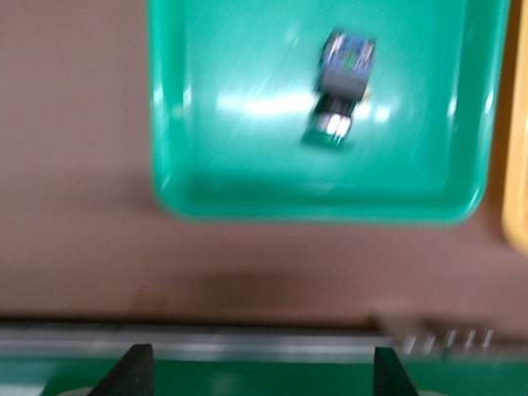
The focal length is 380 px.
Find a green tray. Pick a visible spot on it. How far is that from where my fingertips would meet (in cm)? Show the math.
Where the fingertips would meet: at (267, 356), depth ≈ 16.4 cm
Green tray: at (223, 170), depth ≈ 29.6 cm
Forward = object depth - fingertip depth = 29.6 - 16.4 = 13.2 cm
Right of the fingertips ≈ -4.3 cm
Down from the fingertips ≈ -9.8 cm
Straight-line distance = sqrt(forward^2 + right^2 + down^2) = sqrt(13.2^2 + (-4.3)^2 + (-9.8)^2) = 17.0 cm
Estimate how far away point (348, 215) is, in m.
0.29
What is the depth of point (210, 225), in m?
0.30
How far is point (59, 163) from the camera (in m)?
0.29
